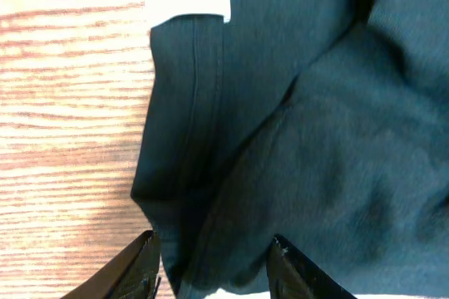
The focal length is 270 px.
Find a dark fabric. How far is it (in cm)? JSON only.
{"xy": [311, 140], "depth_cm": 11.7}
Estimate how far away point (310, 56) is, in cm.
11.4
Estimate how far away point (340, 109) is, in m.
0.12
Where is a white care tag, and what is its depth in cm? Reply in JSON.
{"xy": [158, 16], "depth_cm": 11.3}
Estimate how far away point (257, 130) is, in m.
0.12
